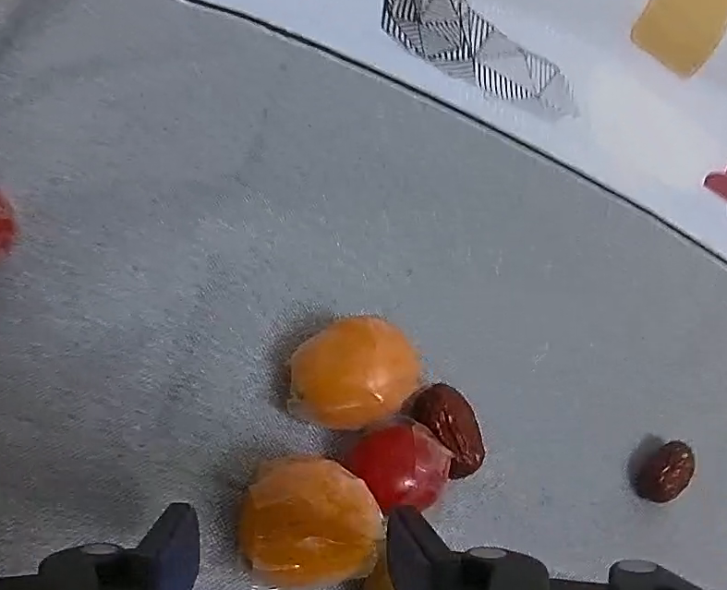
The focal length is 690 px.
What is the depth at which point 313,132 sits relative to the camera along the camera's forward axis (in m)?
0.287

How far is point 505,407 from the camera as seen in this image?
0.267m

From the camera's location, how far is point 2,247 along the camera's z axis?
192mm

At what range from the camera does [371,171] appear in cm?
29.2

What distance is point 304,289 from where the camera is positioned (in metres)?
0.249

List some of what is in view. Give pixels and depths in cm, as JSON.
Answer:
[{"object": "dark date", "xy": [449, 416], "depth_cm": 23.4}, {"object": "lone date", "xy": [664, 472], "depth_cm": 27.9}, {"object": "wrapped orange fruit", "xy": [310, 523], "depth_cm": 18.0}]

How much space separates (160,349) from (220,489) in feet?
0.162

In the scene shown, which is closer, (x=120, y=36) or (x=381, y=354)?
(x=381, y=354)

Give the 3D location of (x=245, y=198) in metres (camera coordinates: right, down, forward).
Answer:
(-0.044, -0.037, 0.255)

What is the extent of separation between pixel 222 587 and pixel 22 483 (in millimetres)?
67

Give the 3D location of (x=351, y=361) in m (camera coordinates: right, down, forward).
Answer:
(-0.004, 0.021, 0.214)

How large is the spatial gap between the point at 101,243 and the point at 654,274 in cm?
27.8

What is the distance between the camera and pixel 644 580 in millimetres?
88

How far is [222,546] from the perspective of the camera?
0.195 m

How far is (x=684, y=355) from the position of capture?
0.335 meters

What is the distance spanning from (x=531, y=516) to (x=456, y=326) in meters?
0.081

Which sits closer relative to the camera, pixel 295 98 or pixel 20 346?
pixel 20 346

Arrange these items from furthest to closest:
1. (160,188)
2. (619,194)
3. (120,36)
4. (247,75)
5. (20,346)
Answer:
(619,194), (247,75), (120,36), (160,188), (20,346)
